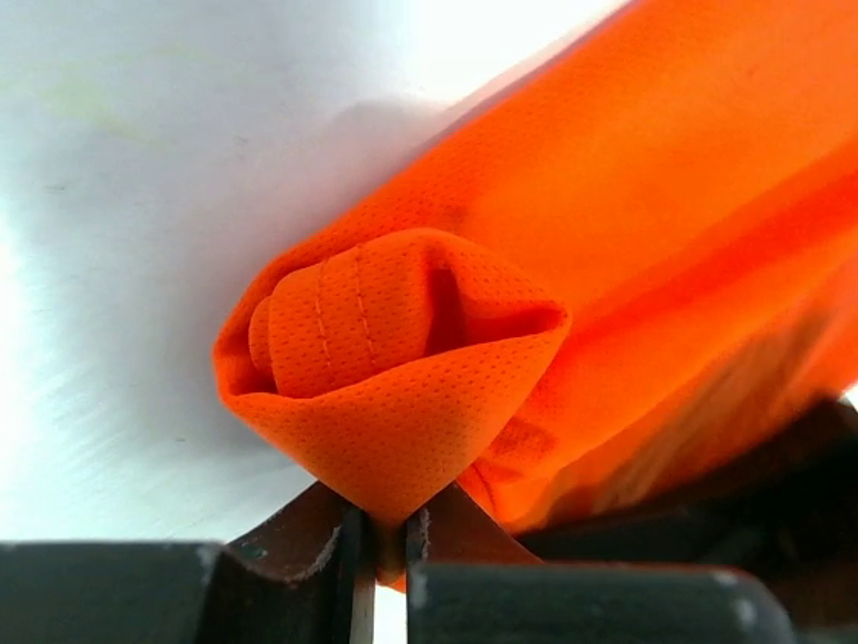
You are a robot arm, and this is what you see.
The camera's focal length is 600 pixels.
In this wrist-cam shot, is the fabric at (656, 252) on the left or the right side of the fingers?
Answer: right
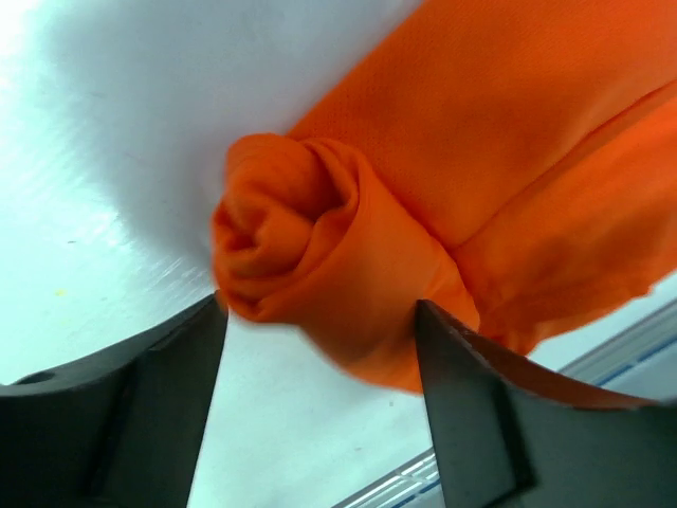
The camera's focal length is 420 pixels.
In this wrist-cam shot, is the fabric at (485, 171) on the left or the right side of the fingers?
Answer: right
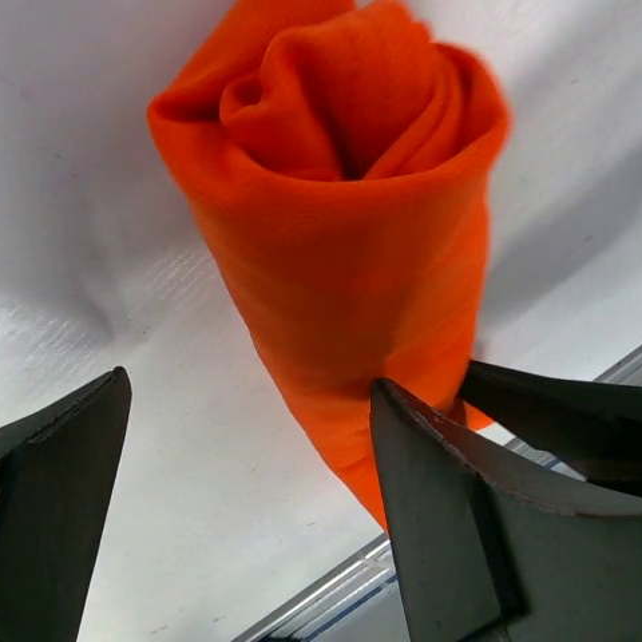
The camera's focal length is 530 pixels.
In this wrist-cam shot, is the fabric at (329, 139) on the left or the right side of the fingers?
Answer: right
